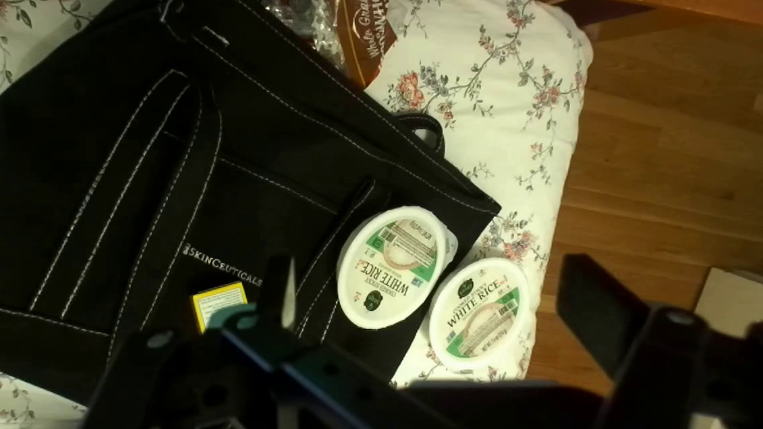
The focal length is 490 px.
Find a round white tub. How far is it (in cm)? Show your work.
Pixel: (391, 270)
Opposite edges: (354, 324), (423, 208)
Span in pixels = √((423 - 354)² + (324 - 208)²) = 135 px
Actual span ≈ 13.5 cm
Distance = focal length · actual span / span in pixels = 490 · 13.5 / 135 = 49.0 cm
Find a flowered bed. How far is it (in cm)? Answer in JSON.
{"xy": [496, 95], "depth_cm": 52.9}
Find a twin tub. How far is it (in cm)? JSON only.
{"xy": [478, 314], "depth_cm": 55.4}
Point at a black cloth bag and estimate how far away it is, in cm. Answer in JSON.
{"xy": [270, 216], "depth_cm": 48.1}
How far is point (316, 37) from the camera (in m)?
0.467
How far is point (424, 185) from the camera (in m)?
0.514
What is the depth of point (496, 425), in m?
0.086
